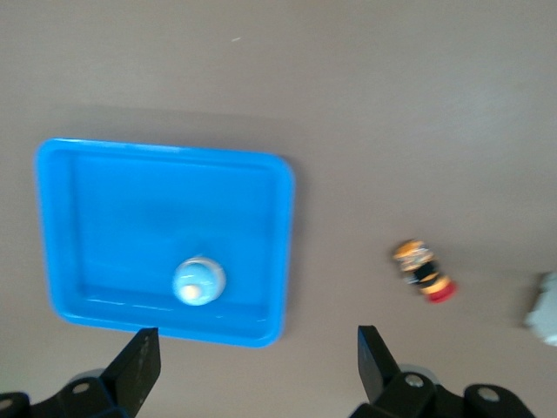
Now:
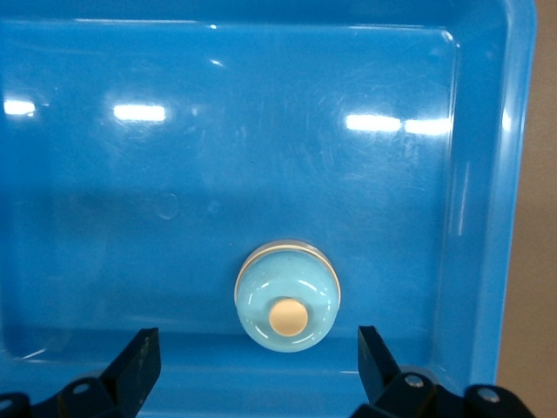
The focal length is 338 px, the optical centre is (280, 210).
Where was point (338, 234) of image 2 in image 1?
[224, 256]
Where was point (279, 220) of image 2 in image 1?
[198, 248]
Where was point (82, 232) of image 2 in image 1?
[112, 246]
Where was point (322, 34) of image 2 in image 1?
[215, 169]
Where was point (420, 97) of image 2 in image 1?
[259, 199]
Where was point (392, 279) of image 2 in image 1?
[249, 278]
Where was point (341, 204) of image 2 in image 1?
[225, 243]
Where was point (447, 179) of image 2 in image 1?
[271, 236]
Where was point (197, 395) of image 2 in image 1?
[161, 320]
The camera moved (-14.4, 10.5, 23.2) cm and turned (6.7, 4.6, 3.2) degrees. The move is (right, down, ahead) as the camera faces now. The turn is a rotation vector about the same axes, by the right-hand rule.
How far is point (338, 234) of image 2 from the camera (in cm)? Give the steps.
Same point in image 1: (224, 256)
Lens distortion: small
Corrected for the turn = (224, 256) rotated by (-6.7, -4.6, -3.2) degrees = (198, 302)
Parallax in x = 198 - 338 = -140 px
Pixels from centre = 198 - 280 = -82 px
Depth = (focal length * move right - pixels from centre * move ahead) / parallax = (338 * (-14.4) - (-82) * 23.2) / (-140) = (-4867.2 - (-1902.4)) / (-140) = -2964.8 / (-140) = 21.2 cm
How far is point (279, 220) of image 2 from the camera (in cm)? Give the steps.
Same point in image 1: (198, 248)
Lens distortion: small
Corrected for the turn = (198, 248) rotated by (-6.7, -4.6, -3.2) degrees = (170, 296)
Parallax in x = 170 - 279 = -109 px
Pixels from centre = 170 - 280 = -110 px
Depth = (focal length * move right - pixels from centre * move ahead) / parallax = (338 * (-14.4) - (-110) * 23.2) / (-109) = (-4867.2 - (-2552)) / (-109) = -2315.2 / (-109) = 21.2 cm
